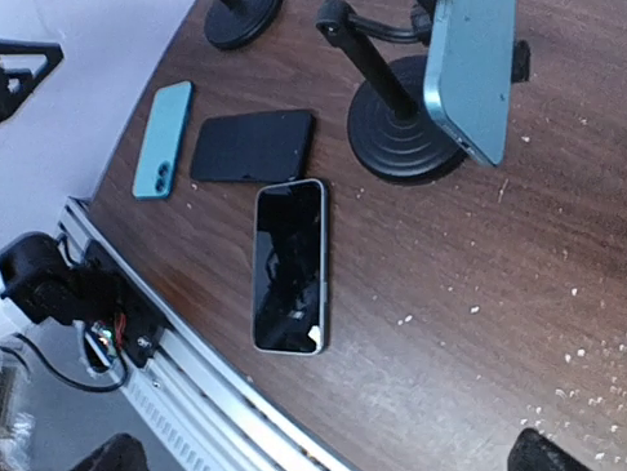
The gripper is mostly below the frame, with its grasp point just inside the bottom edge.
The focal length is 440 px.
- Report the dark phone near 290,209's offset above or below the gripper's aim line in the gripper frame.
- 50 mm down.
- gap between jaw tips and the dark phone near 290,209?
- 299 mm.
